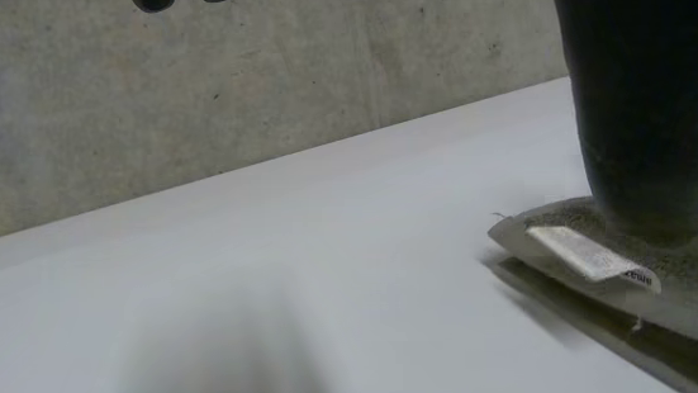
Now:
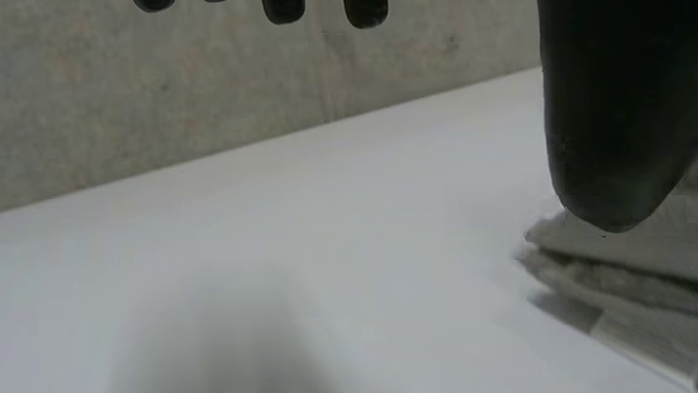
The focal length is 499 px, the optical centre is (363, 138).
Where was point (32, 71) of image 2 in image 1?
[93, 81]
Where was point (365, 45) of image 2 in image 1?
[410, 54]
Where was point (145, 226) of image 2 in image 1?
[210, 228]
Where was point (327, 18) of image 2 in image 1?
[374, 31]
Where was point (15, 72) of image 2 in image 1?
[78, 82]
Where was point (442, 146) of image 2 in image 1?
[497, 149]
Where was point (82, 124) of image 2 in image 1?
[139, 132]
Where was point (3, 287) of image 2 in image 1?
[82, 284]
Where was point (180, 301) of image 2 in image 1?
[261, 296]
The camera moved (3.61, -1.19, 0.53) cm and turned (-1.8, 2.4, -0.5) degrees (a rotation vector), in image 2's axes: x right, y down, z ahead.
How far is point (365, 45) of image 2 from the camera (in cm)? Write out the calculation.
Same point in image 1: (410, 54)
Lens distortion: small
Corrected for the turn = (410, 54) rotated by (1.8, -2.4, 0.5) degrees = (390, 38)
Disparity in x = 390 - 365 = 25 px
Pixels from centre = 390 - 363 = 27 px
Depth = (focal length · move right - pixels from centre · move ahead) / disparity = (499 · 3.61 - 27 · 0.53) / 25 = (1801.39 - 14.31) / 25 = 1787.08 / 25 = 71.5 cm
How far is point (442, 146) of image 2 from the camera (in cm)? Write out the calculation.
Same point in image 1: (497, 149)
Lens distortion: small
Corrected for the turn = (497, 149) rotated by (1.8, -2.4, 0.5) degrees = (475, 134)
Disparity in x = 475 - 442 = 33 px
Pixels from centre = 475 - 363 = 112 px
Depth = (focal length · move right - pixels from centre · move ahead) / disparity = (499 · 3.61 - 112 · 0.53) / 33 = (1801.39 - 59.36) / 33 = 1742.03 / 33 = 52.8 cm
